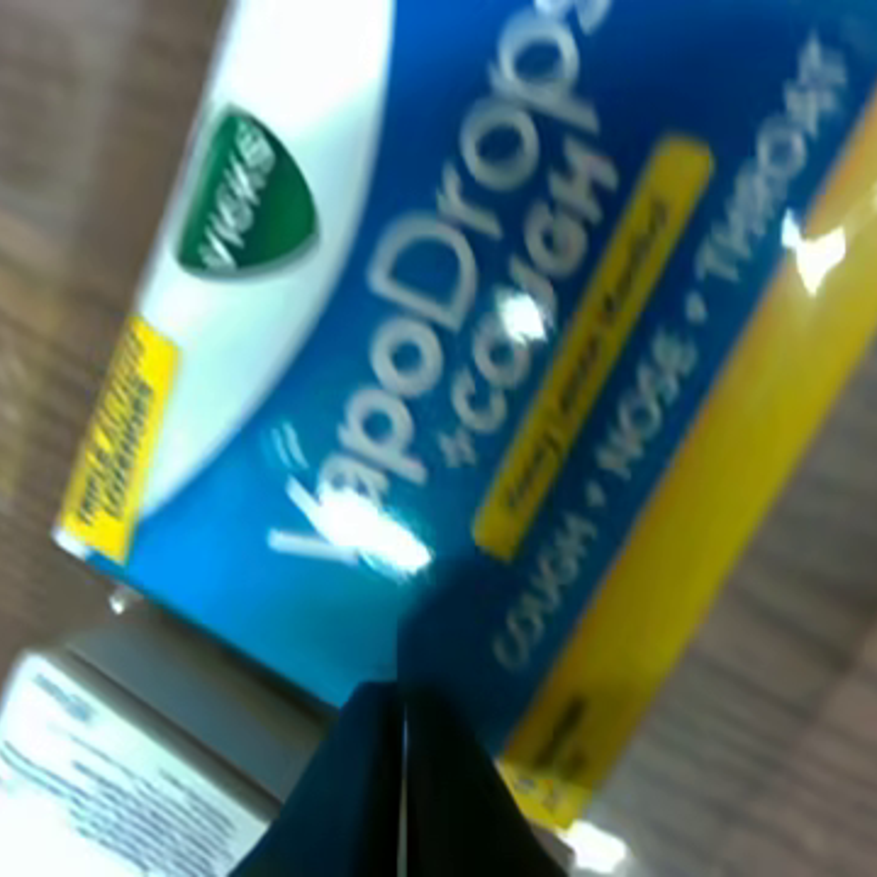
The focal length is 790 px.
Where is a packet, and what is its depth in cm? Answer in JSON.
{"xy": [556, 220], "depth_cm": 7.9}
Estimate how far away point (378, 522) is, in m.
0.089
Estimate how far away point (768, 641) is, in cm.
12.2
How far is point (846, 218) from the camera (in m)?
0.076
